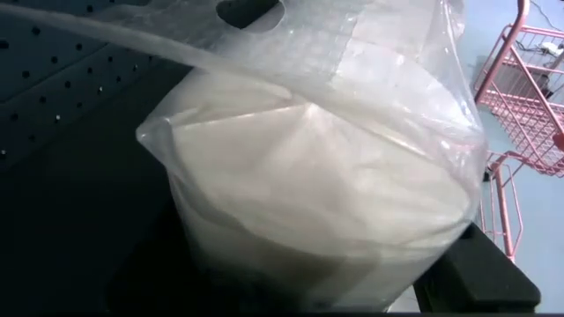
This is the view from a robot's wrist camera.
[request] which is deeper the spot at x=152, y=22 or the spot at x=105, y=181
[reply] spot at x=152, y=22
[request] I'd like to know which is nearer the camera: the spot at x=99, y=119 or the spot at x=55, y=277.
[reply] spot at x=55, y=277
[request] Between the spot at x=99, y=119 and the spot at x=47, y=35, what's the distance? Use cm.
[reply] 8.1
[request] What distance is the spot at x=22, y=212 from the camera at? Use cm.
[reply] 22.7
[request] At what distance from the camera does the spot at x=40, y=107 appear? Use cm.
[reply] 25.5
[request] How far is the spot at x=47, y=35 from me, looking through this camera? Use cm.
[reply] 23.8
